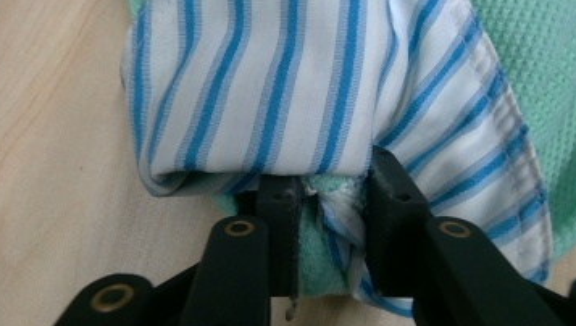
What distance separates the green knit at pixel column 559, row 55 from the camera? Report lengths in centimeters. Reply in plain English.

The camera sees the green knit at pixel column 559, row 55 at a depth of 9.6 centimeters.

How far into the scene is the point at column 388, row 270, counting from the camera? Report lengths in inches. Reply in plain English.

Relative to the camera, the point at column 388, row 270 sits at a depth of 3.1 inches.

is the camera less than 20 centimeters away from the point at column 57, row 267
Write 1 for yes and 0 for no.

1

